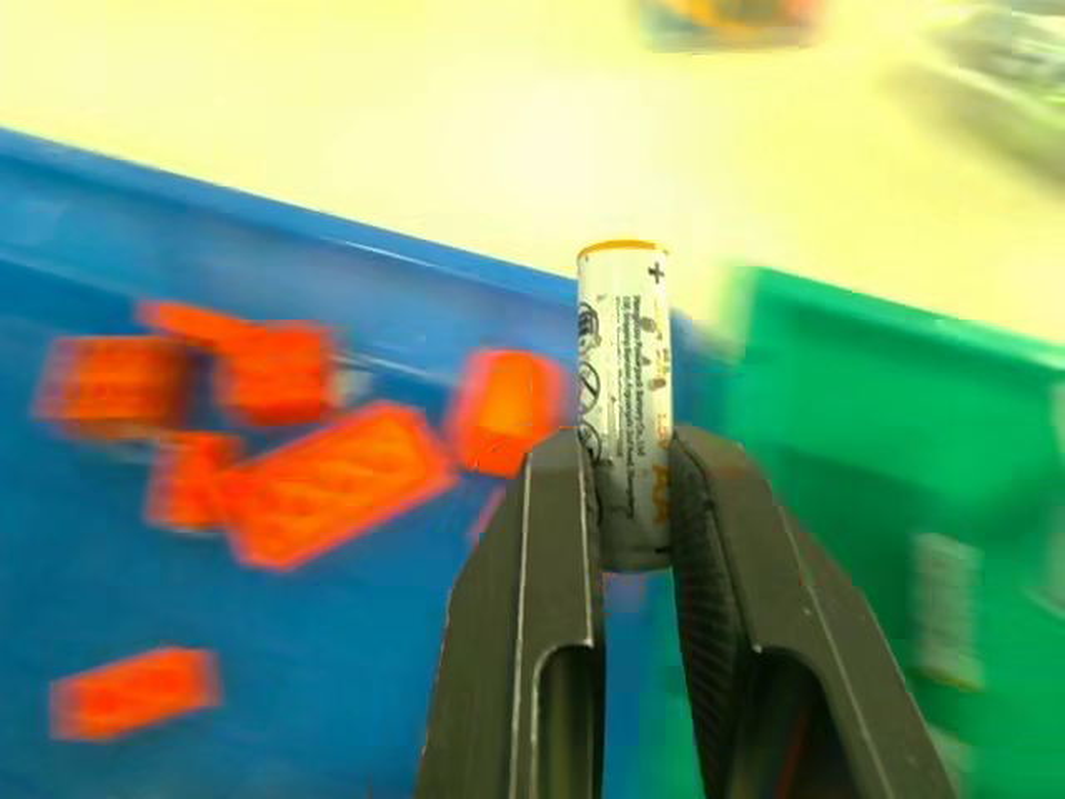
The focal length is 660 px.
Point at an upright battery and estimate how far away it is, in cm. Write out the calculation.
Location: (623, 392)
Endpoints: (625, 240), (625, 570)
Apparent span = 570 − 240 = 330 px
Real span ≈ 4.7 cm
Depth = focal length × real span ÷ apparent span = 660 × 4.7 ÷ 330 = 9.4 cm
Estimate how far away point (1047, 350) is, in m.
0.196
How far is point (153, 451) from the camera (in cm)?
21.4
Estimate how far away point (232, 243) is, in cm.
21.7
